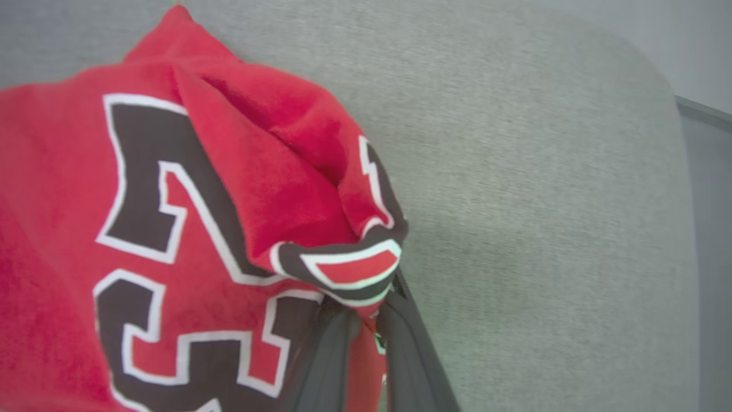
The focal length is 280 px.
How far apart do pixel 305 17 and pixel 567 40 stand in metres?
0.197

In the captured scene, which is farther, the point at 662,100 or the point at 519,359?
the point at 662,100

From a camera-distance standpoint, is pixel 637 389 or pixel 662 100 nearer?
pixel 637 389

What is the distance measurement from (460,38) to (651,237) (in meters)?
0.189

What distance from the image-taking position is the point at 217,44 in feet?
0.494

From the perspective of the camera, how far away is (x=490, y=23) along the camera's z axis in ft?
0.661

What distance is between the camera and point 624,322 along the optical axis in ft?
0.555

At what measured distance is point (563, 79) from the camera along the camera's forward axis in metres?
0.200

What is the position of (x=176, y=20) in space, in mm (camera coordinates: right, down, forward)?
(-104, -102, 149)

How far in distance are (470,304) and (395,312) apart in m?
0.103

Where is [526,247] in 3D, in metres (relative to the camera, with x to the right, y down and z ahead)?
(0.096, 0.025, 0.168)

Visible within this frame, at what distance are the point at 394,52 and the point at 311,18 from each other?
0.195ft

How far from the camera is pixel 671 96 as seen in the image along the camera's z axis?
215 mm

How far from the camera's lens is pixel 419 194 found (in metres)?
0.164

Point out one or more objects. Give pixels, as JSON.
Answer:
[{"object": "garment", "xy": [189, 229]}]

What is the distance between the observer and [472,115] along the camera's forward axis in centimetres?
18.1

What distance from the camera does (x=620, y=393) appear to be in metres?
0.161
